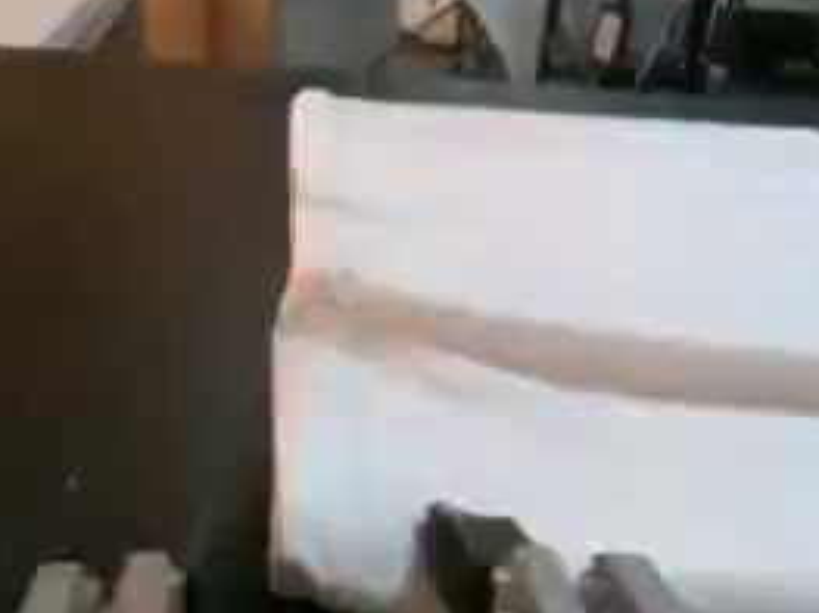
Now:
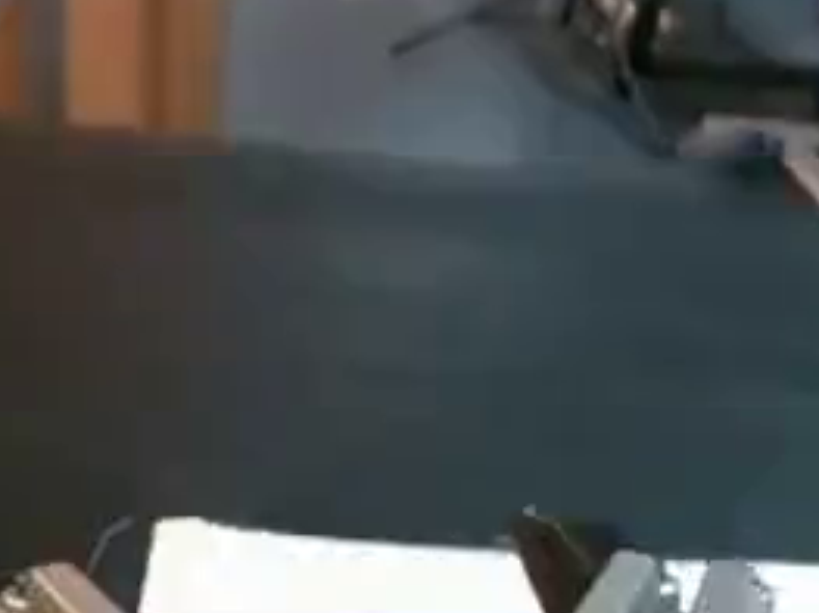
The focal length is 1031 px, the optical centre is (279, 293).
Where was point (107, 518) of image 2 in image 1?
[193, 201]
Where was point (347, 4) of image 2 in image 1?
hidden
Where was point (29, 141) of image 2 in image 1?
[129, 64]
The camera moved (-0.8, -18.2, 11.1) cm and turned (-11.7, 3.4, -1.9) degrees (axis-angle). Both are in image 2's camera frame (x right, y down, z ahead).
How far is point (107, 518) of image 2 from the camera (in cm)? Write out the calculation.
Match in image 1: (193, 201)
Lens distortion: small
With the camera's turn undone = (193, 201) rotated by (11.7, -3.4, 1.9) degrees = (133, -24)
Parallax in y = -24 − 518 = -542 px
Pixels from centre = -24 − 293 = -317 px
Depth = (focal length × move down − pixels from centre × move ahead) ÷ parallax = (1031 × (-18.2) − (-317) × 11.1) ÷ (-542) = (-18764.2 − (-3518.7)) ÷ (-542) = -15245.5 ÷ (-542) = 28.1 cm
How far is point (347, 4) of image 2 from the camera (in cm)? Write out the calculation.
Match in image 1: hidden, so can't triangulate
Depth by eye ≈ 263.6 cm
